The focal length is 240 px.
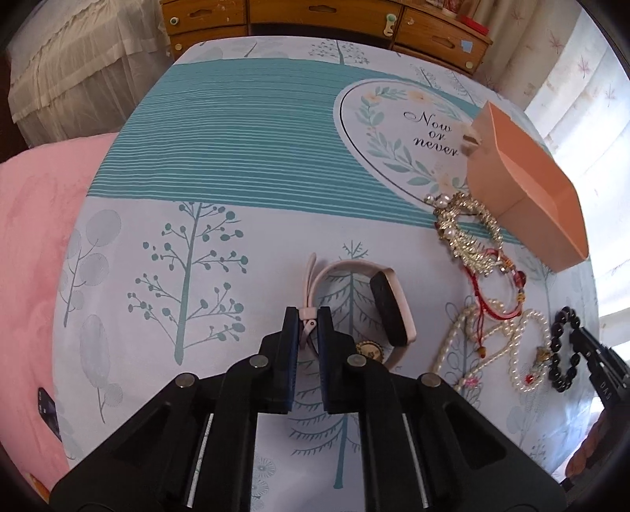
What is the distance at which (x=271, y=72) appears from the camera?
0.22 meters

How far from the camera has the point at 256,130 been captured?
0.18 metres

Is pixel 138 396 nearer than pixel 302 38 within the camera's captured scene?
Yes

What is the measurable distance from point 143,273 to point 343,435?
160 mm

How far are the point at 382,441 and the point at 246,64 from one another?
1.136ft

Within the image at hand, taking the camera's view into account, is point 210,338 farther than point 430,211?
No

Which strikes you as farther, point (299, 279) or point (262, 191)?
point (262, 191)

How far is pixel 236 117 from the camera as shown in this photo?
0.618 feet

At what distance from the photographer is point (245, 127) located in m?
0.18

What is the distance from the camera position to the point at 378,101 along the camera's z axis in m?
0.21

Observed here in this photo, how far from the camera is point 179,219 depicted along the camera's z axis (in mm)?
149

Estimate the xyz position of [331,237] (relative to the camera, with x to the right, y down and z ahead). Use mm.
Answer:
(14, -6, 152)

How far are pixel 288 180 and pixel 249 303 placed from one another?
8.7cm

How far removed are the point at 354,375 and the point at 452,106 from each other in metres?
0.33

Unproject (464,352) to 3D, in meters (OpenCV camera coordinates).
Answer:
(0.105, 0.071, 0.128)

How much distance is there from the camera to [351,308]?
0.447ft

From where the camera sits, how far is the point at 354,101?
21.0 cm

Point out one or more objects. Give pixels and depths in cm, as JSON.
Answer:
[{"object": "counter", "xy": [244, 165], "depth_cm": 16.9}]
